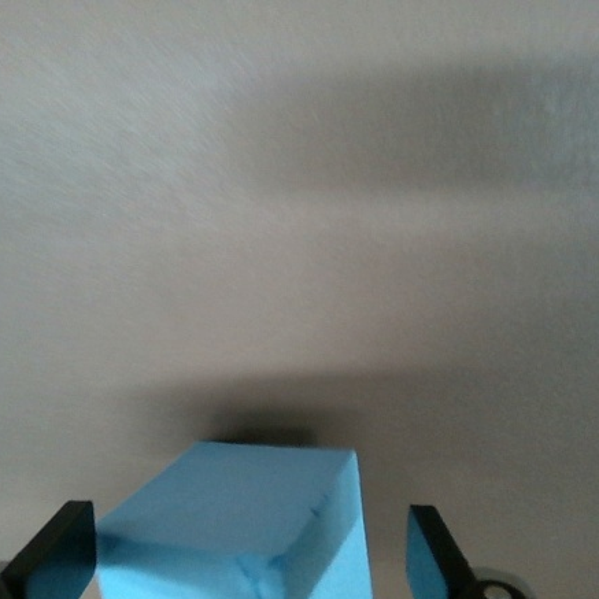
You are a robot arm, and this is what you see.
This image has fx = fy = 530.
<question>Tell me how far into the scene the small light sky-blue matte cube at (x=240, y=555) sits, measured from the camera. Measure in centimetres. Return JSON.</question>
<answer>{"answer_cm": 12.4}</answer>
